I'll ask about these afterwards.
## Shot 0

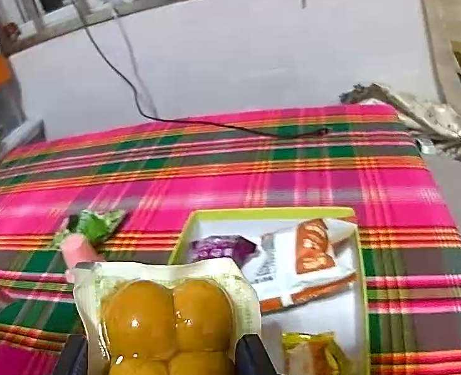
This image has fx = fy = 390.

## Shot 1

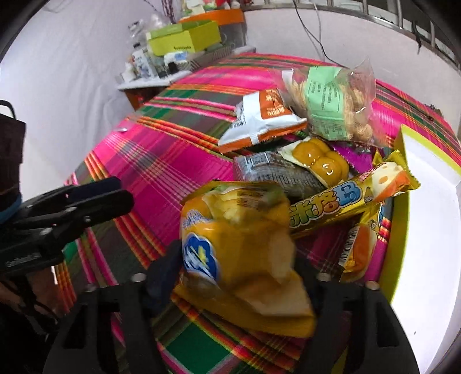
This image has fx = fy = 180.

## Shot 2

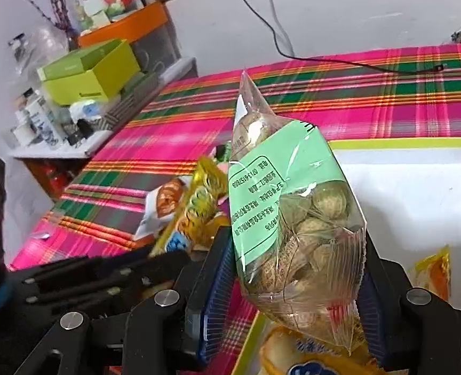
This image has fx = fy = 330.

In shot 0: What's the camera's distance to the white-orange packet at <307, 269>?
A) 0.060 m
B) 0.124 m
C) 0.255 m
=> C
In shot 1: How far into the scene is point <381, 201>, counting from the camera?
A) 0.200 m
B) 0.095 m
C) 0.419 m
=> B
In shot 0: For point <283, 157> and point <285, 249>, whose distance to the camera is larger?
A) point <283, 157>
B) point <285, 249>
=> A
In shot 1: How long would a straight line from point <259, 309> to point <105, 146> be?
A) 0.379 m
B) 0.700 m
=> A
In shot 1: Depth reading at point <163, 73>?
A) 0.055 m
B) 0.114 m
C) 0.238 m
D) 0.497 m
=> D
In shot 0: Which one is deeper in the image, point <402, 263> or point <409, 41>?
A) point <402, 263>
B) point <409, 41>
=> B
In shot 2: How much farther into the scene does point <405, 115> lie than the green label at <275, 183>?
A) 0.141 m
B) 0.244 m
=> B
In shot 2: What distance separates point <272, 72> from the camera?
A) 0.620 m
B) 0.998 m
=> A
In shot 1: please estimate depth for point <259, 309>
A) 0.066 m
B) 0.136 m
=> A
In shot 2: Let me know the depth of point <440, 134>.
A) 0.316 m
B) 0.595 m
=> A
